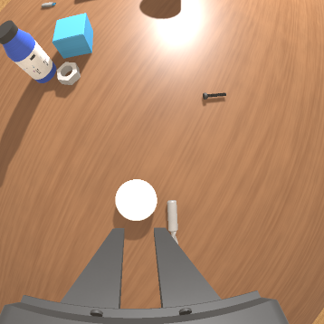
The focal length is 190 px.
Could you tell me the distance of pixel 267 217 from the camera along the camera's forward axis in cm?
26.3

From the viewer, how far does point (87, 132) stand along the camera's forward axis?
255 mm

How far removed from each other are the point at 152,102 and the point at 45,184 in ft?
0.642

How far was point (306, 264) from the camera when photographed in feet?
0.860

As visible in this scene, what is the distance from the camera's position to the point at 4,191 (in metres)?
0.239

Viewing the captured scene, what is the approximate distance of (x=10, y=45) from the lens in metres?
0.154

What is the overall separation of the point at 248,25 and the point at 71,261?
518 mm

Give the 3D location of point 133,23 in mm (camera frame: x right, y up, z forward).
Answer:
(-43, 242, 274)

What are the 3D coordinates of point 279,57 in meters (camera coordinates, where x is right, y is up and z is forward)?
(0.229, 0.196, 0.288)

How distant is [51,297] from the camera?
0.230m

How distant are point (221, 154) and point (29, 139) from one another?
289 millimetres

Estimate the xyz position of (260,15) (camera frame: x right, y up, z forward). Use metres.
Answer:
(0.222, 0.309, 0.296)

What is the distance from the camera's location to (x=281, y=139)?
274mm

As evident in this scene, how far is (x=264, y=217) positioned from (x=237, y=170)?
0.087m

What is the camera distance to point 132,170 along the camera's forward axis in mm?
256

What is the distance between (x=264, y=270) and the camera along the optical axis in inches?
10.10

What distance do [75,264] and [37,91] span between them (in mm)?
281
